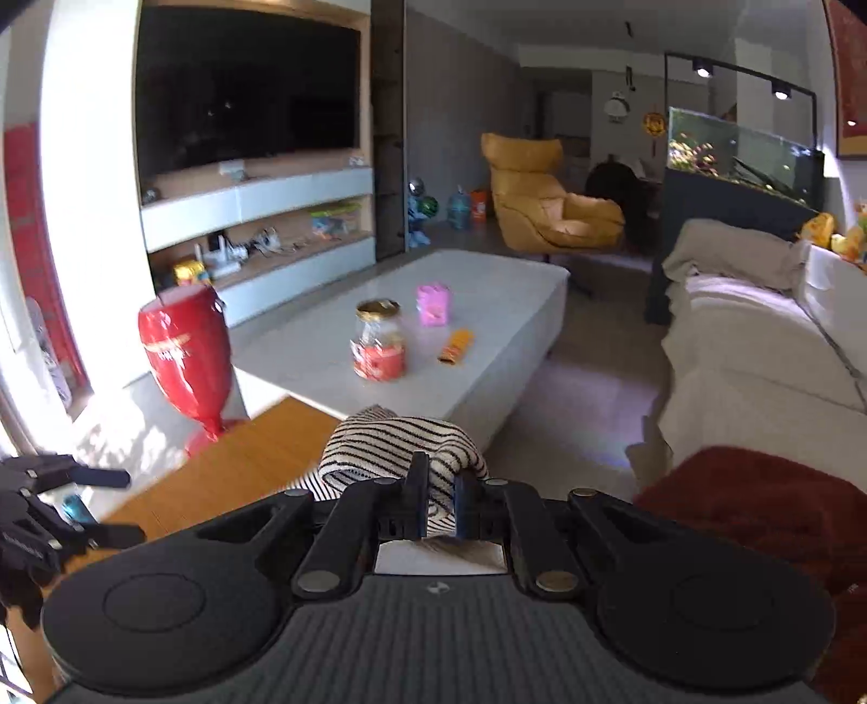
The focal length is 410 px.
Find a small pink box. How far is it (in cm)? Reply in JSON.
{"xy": [432, 297], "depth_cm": 98.6}
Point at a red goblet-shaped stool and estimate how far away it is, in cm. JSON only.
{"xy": [182, 326], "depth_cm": 84.9}
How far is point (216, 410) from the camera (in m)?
1.012
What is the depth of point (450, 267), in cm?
146.3
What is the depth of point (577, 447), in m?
1.223
